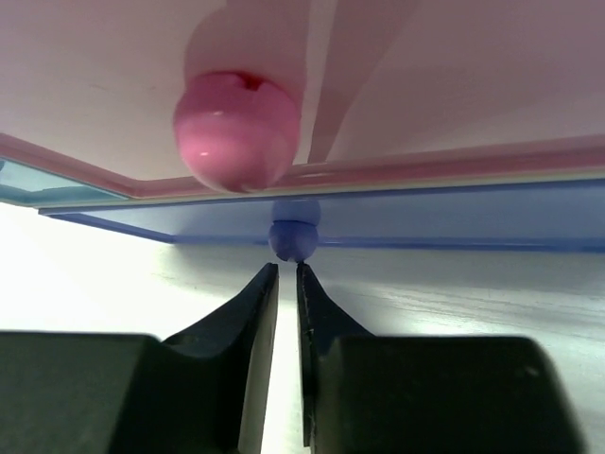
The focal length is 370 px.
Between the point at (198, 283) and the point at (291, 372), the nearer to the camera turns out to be the point at (291, 372).
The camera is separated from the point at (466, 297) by 0.15 metres.
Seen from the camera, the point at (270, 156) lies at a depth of 0.06 metres.
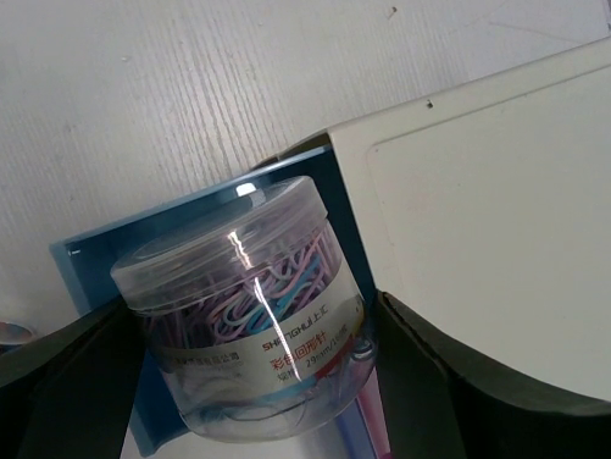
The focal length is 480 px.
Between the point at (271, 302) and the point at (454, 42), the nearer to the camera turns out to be the point at (271, 302).
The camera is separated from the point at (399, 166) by 0.16 metres.
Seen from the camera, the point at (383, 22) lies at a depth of 0.33 metres.
